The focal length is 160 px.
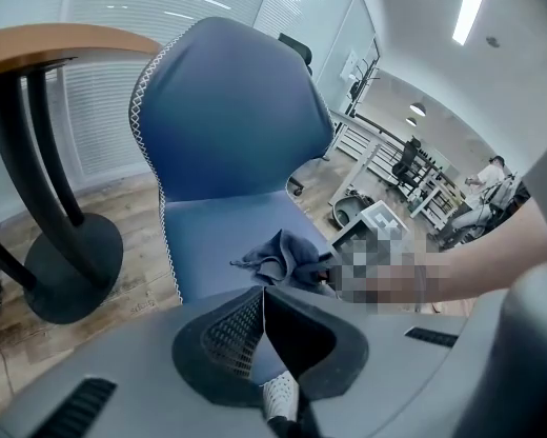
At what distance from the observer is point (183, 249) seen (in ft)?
0.871

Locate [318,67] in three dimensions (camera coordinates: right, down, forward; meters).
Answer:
(0.517, -1.610, 1.283)

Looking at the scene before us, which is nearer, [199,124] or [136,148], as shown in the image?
[199,124]

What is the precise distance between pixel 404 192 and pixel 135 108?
4.085 metres

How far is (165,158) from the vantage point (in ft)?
0.745

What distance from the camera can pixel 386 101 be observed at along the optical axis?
2.801 meters

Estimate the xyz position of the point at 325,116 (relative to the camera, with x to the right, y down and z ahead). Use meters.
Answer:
(0.140, -0.266, 0.363)

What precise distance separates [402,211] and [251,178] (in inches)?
117.33

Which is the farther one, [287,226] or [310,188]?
[310,188]

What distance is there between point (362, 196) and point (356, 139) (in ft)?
8.952

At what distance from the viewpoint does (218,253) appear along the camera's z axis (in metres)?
0.294

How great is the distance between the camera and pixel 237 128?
281mm

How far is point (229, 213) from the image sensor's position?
366 millimetres

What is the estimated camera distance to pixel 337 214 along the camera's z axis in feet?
4.111

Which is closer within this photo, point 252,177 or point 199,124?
point 199,124

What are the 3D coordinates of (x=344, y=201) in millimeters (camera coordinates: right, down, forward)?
(617, -146, 1327)

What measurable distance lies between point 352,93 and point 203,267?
9.131ft

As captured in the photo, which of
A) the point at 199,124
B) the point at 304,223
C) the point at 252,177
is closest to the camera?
the point at 199,124

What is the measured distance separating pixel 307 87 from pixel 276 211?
33.3cm

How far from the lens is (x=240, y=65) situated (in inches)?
8.39

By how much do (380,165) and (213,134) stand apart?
4000 millimetres

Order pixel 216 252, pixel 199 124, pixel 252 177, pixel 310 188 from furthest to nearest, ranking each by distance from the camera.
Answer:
pixel 310 188, pixel 252 177, pixel 216 252, pixel 199 124

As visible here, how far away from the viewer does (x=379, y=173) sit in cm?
315.2
